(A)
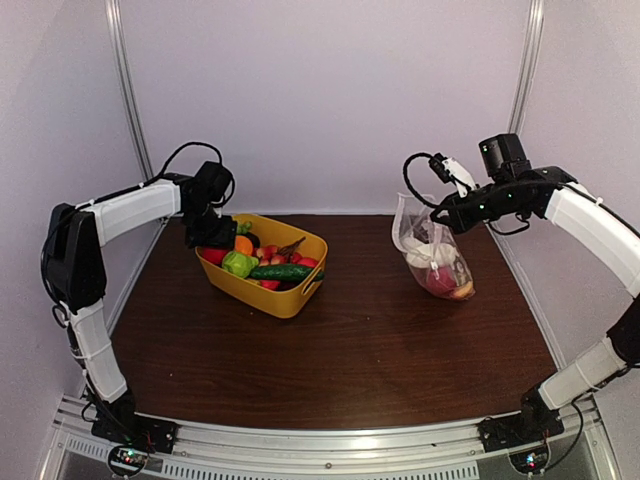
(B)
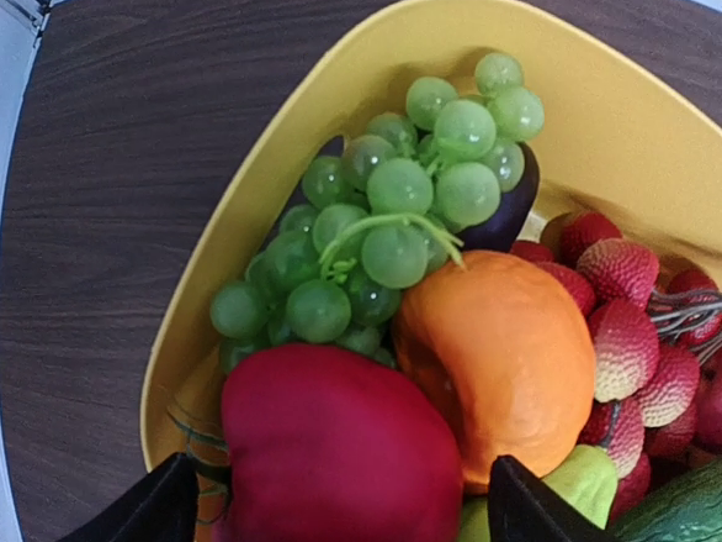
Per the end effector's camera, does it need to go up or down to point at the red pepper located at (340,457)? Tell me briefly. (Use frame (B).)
Should be up.
